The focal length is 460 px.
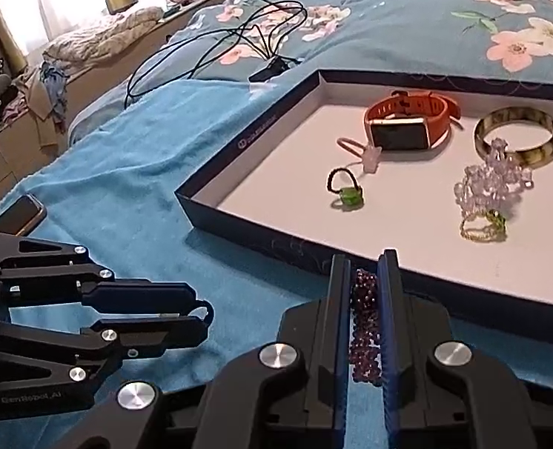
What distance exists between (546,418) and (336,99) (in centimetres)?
37.3

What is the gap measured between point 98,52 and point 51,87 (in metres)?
0.303

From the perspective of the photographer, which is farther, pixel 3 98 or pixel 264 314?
pixel 3 98

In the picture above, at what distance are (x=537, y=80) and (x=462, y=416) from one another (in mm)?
484

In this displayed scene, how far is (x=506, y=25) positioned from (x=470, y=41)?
67 mm

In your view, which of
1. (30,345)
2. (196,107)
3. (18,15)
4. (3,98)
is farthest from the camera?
(18,15)

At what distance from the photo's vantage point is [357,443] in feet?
0.597

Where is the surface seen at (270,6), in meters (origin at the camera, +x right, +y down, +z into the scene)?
(-0.032, -0.572, 1.111)

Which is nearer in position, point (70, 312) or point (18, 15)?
point (70, 312)

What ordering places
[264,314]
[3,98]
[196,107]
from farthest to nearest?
[3,98] → [196,107] → [264,314]

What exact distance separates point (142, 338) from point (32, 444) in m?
0.128

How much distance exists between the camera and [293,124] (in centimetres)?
39.3

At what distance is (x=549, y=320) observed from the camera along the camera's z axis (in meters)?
0.165

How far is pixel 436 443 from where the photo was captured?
0.070 meters

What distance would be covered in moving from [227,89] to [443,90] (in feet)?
0.893

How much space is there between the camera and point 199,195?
0.336 m

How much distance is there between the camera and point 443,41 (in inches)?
20.91

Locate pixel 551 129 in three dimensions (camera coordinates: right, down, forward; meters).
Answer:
(0.189, -0.062, 0.269)

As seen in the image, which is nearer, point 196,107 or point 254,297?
point 254,297

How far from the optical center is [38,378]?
165 mm

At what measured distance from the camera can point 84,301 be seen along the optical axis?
0.223m

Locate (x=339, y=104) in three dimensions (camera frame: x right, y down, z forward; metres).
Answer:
(0.056, -0.109, 0.402)

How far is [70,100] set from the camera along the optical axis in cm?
202.2
